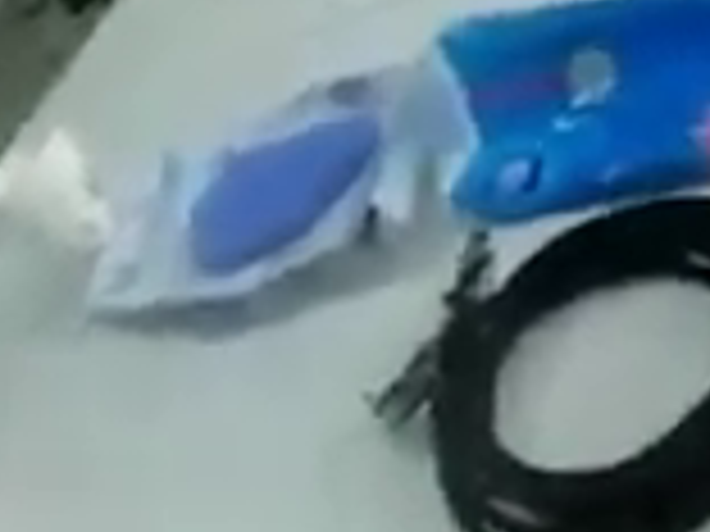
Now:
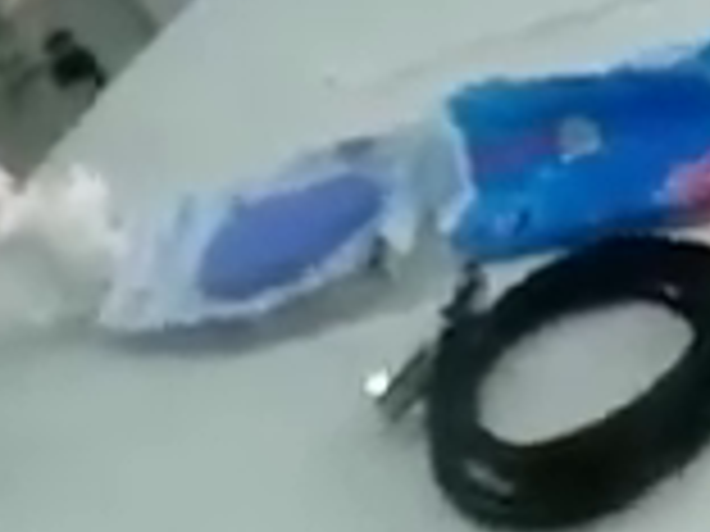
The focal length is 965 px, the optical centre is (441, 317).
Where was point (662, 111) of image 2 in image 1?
[687, 40]
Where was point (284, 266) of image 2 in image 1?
[274, 233]
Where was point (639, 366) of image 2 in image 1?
[676, 359]
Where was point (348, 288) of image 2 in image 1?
[342, 261]
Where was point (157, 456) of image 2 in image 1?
[157, 455]
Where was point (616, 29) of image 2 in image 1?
out of view
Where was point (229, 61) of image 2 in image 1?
out of view
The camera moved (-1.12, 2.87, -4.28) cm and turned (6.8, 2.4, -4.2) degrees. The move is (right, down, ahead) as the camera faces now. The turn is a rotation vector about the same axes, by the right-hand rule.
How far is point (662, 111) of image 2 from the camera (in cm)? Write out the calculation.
Match in image 1: (687, 40)
Lens distortion: too large to triangulate
Depth by eye ≈ 34.3 cm
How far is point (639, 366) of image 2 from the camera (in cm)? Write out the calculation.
Match in image 1: (676, 359)
Lens distortion: small
With the camera's turn undone = (676, 359) rotated by (-6.8, -2.4, 4.2) degrees = (628, 490)
Parallax in y = 490 - 366 = 124 px
Pixels from centre = 490 - 317 = 173 px
Depth = (focal length × move down - pixels from centre × move ahead) / parallax = (965 × 2.87 - 173 × (-4.28)) / 124 = (2769.55 - (-740.44)) / 124 = 3509.99 / 124 = 28.3 cm
